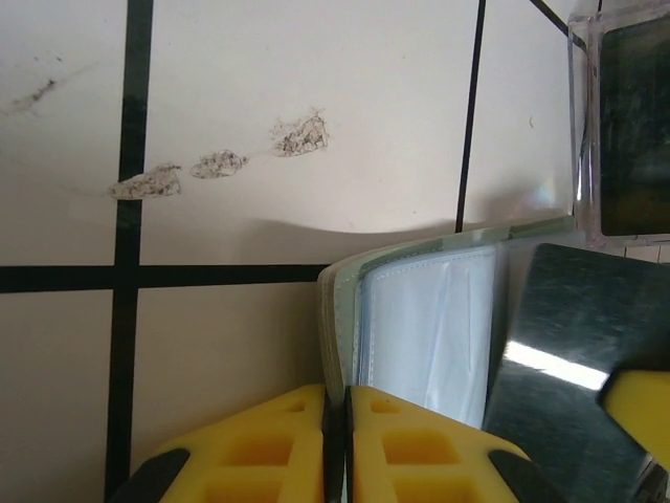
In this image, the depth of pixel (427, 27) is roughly 11 centimeters.
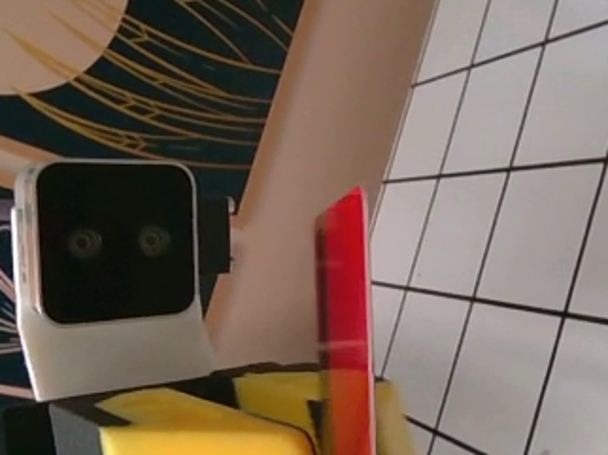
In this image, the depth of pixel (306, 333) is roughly 78 centimeters.
